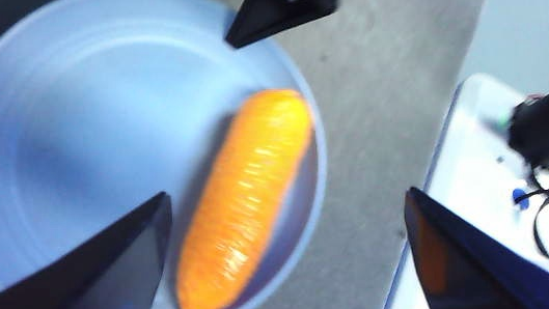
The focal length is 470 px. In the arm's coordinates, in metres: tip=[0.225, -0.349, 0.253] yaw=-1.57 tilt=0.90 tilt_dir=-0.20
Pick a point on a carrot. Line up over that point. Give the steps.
Carrot: at (263, 150)
Where the gripper would land: (222, 285)
Offset right in the picture: about 0.018 m
Offset up in the picture: about 0.073 m
Picture right, in the arm's axes = (cos(yaw), sin(yaw)) = (cos(-1.57), sin(-1.57)) = (0.001, -1.000)
Picture up, in the arm's axes = (-sin(yaw), cos(yaw)) = (1.000, 0.001)
Move = offset right * picture right + offset up * picture up = 0.018 * (0.001, -1.000) + 0.073 * (1.000, 0.001) = (0.073, -0.018) m
Target = tip + move = (0.225, -0.349) + (0.073, -0.018) = (0.298, -0.367) m
Distance to move = sqrt(0.073^2 + (-0.018)^2) = 0.075 m
Already lined up (within 0.02 m)? 0.075 >= 0.02, so no
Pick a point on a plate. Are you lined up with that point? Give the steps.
Plate: at (99, 107)
Where the gripper would land: (222, 285)
Offset right in the picture: about -0.083 m
Offset up in the picture: about 0.102 m
Picture right, in the arm's axes = (cos(yaw), sin(yaw)) = (cos(-1.57), sin(-1.57)) = (0.001, -1.000)
Picture up, in the arm's axes = (-sin(yaw), cos(yaw)) = (1.000, 0.001)
Move = offset right * picture right + offset up * picture up = -0.083 * (0.001, -1.000) + 0.102 * (1.000, 0.001) = (0.102, 0.083) m
Target = tip + move = (0.225, -0.349) + (0.102, 0.083) = (0.327, -0.266) m
Distance to move = sqrt(0.102^2 + 0.083^2) = 0.132 m
Lined up (within 0.02 m)? 0.132 >= 0.02, so no
